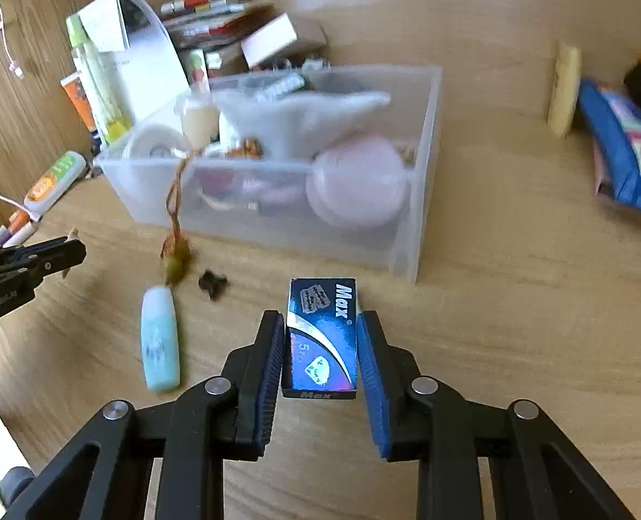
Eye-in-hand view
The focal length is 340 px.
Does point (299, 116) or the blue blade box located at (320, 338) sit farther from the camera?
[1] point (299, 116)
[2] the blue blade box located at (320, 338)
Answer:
1
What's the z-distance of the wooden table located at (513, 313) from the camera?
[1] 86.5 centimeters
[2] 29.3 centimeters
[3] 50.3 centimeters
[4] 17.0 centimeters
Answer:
4
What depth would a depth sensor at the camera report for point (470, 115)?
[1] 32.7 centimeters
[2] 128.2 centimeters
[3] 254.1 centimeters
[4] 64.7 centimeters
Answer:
1
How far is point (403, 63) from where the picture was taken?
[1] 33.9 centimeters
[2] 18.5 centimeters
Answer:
1
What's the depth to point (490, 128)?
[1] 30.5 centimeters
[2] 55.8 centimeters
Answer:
1
